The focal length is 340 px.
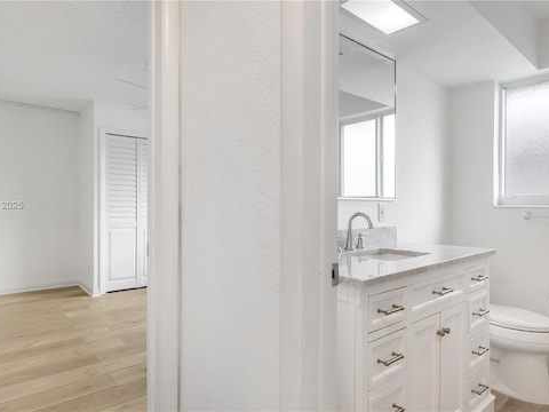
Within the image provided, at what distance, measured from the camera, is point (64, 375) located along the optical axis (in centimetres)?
203

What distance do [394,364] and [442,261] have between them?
51 cm

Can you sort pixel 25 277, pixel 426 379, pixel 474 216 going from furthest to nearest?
1. pixel 25 277
2. pixel 474 216
3. pixel 426 379

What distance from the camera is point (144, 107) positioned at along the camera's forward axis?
395 centimetres

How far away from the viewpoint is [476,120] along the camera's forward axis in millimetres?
2913

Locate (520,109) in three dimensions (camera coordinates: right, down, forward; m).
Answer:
(1.88, -0.75, 2.84)

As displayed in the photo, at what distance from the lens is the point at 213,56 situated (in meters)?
1.06

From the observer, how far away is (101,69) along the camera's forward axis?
2.81m

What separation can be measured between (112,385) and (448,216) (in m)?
2.84

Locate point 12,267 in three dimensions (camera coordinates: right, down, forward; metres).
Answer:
(-3.04, 0.71, 3.69)

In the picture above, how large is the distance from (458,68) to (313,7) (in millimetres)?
2199

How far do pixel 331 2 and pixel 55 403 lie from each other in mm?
2252

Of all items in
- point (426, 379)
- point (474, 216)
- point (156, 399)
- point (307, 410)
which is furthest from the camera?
point (474, 216)

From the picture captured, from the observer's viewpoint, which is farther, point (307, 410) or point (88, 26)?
point (88, 26)

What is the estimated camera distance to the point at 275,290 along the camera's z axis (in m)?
0.88

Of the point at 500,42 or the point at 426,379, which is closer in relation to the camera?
the point at 426,379

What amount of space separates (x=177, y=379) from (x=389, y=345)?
80cm

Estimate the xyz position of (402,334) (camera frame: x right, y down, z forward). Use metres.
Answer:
(0.50, 0.51, 1.40)

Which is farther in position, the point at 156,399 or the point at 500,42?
the point at 500,42

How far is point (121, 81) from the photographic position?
3.12 meters

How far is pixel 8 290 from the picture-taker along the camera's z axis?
366 centimetres

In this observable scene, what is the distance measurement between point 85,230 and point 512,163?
14.2 feet

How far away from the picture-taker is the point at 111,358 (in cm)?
228
